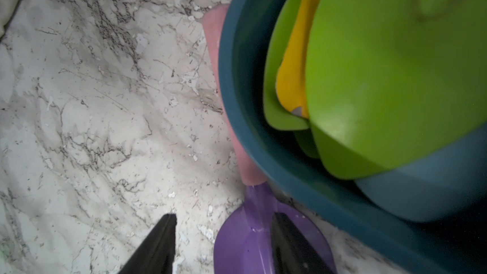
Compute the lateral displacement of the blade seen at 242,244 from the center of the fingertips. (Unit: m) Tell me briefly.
0.015 m right, more or less.

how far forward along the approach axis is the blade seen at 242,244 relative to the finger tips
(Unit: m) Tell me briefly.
0.014 m ahead.

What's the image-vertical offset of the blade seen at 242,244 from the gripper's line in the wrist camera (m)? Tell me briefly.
Nudge it 0.036 m down.

